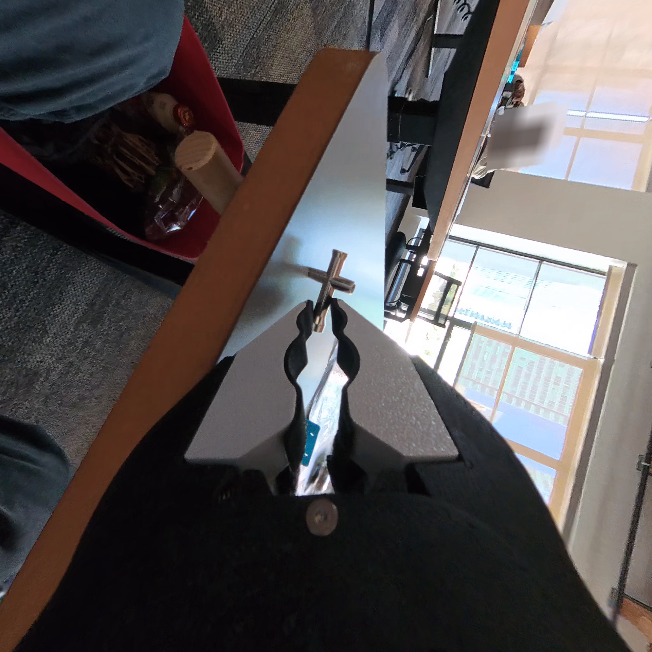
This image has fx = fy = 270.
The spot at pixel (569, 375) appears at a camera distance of 3.19 meters.
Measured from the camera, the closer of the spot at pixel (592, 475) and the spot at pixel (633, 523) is the spot at pixel (633, 523).
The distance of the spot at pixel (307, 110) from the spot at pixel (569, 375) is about 4.24 meters.
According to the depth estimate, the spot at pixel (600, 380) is 2.91 meters from the camera.
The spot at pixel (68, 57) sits 0.17 meters from the camera.
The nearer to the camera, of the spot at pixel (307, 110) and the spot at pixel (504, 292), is the spot at pixel (307, 110).
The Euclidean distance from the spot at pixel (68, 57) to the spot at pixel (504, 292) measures 4.34 meters.
